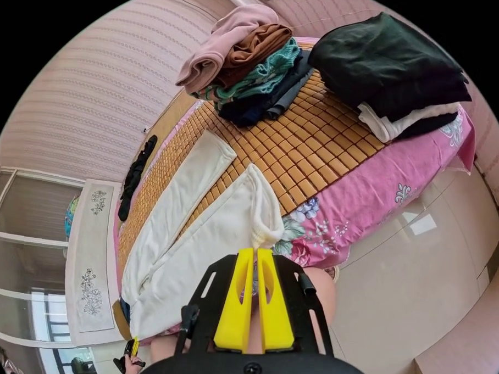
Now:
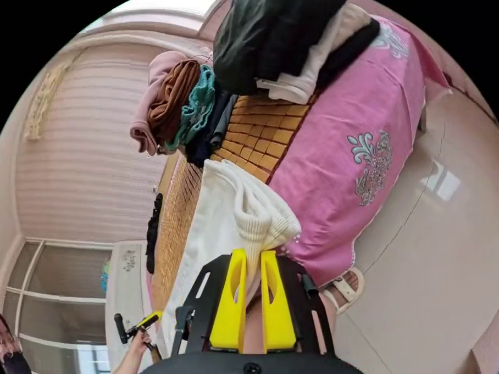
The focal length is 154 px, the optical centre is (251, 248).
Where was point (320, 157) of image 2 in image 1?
[380, 188]
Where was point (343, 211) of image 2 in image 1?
[372, 226]
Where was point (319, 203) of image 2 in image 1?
[365, 215]
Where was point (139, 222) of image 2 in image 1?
[117, 161]
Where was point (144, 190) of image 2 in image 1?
[134, 128]
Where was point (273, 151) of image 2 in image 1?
[346, 160]
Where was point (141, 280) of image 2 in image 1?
[108, 226]
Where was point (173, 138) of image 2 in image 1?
[230, 88]
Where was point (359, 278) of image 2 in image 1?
[336, 272]
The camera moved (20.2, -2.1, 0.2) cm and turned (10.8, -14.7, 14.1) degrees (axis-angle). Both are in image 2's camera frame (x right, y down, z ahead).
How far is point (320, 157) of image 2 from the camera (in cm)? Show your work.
Match in image 1: (380, 188)
Lens distortion: too large to triangulate
Estimated depth: about 20.8 cm
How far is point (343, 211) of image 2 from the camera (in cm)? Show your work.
Match in image 1: (372, 226)
Lens distortion: too large to triangulate
Estimated depth: about 24.7 cm
